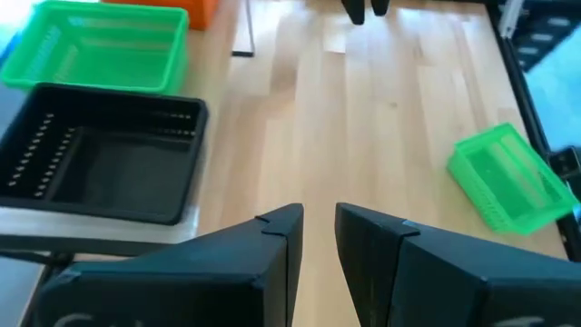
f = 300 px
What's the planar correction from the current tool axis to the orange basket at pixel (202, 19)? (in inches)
5 in left; 4 in up
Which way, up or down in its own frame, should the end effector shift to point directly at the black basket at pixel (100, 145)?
down
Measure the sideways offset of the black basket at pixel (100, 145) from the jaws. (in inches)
9 in left
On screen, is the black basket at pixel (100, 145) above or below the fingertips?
above
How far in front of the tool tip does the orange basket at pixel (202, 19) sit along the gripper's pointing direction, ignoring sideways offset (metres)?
0.33 m
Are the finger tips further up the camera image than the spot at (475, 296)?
yep
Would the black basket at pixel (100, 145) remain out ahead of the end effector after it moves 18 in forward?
nope
